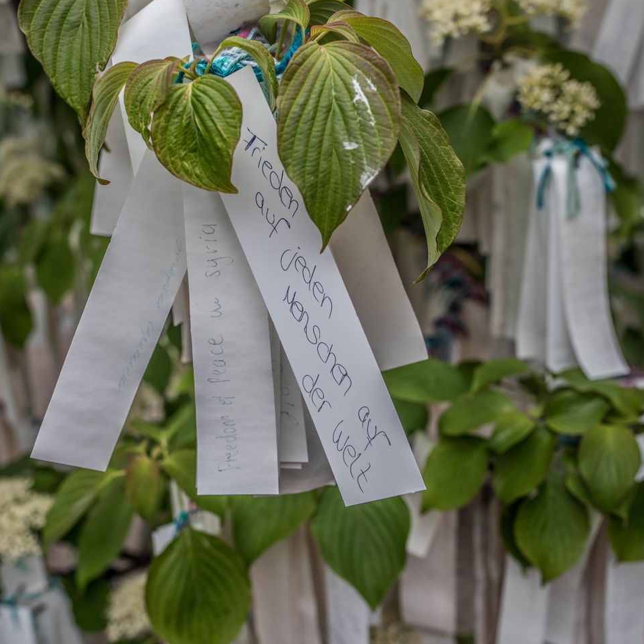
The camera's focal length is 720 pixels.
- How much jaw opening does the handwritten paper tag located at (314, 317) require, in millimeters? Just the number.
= 31
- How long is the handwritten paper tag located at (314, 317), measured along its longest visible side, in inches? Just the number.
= 6.8
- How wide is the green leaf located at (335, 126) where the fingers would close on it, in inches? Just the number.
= 1.7
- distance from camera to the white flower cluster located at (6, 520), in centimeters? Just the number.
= 49.4
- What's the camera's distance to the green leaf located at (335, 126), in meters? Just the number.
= 0.248
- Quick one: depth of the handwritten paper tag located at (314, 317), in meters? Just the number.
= 0.279
